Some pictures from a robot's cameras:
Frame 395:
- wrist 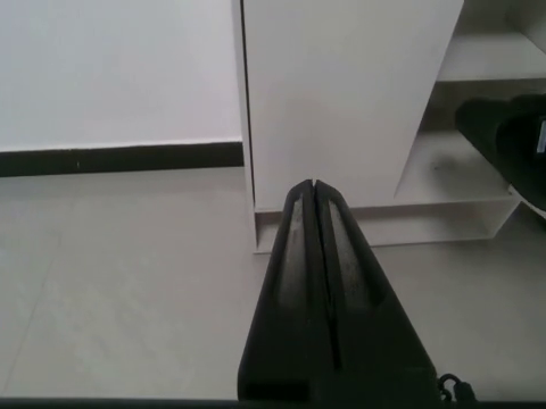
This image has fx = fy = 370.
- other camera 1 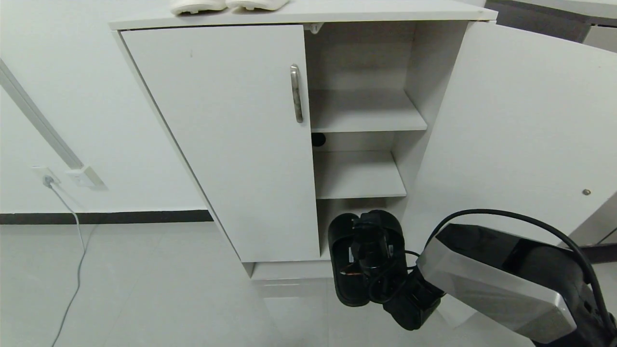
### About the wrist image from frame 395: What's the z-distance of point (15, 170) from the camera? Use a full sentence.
Point (15, 170) sits 692 mm from the camera.

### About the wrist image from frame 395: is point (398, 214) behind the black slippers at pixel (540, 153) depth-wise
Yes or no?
yes

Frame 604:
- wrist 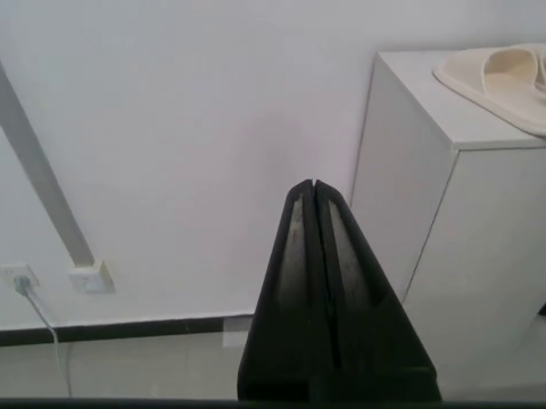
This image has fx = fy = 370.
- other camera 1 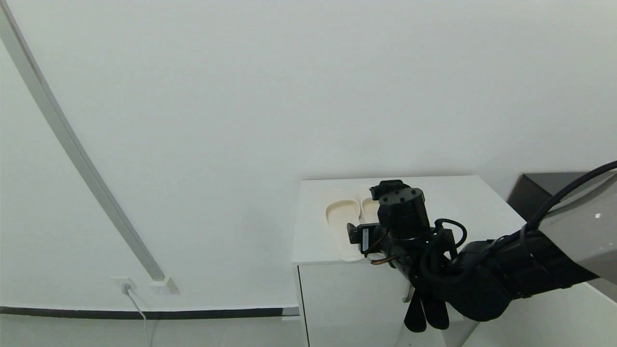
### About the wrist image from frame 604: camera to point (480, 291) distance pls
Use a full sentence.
Along the camera's viewing axis, point (480, 291) is 451 mm out.

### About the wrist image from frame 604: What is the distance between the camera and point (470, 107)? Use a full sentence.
Seen from the camera, point (470, 107) lies at a depth of 349 mm.

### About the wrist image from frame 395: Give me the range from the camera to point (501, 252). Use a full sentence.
The estimated depth of point (501, 252) from the camera is 642 mm.

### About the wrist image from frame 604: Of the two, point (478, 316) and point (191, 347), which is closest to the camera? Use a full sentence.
Of point (191, 347) and point (478, 316), the one nearer the lens is point (478, 316).

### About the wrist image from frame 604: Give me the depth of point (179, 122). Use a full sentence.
The distance between the lens and point (179, 122) is 522 mm.

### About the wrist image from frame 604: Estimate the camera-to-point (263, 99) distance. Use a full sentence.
The distance from the camera to point (263, 99) is 514 mm.

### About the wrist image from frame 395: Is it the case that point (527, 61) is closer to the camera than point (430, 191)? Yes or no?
yes

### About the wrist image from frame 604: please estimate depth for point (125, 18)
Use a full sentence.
The z-distance from the camera to point (125, 18) is 438 mm.

